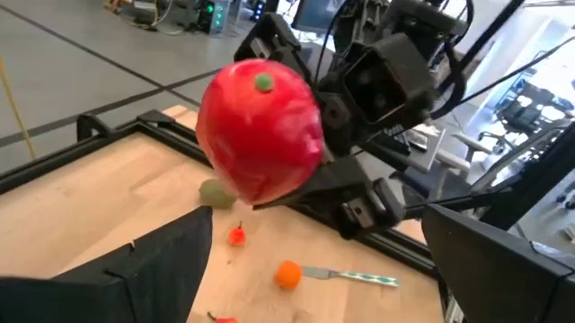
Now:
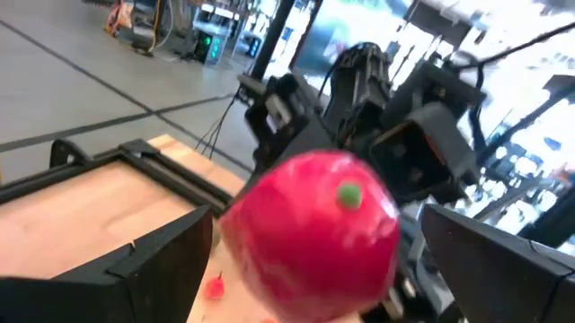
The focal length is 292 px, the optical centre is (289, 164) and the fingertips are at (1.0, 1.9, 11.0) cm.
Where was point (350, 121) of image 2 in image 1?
[341, 63]
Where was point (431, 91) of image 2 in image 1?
[403, 22]
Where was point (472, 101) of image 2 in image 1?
[444, 31]
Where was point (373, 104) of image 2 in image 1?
[358, 45]
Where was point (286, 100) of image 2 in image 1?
[269, 43]
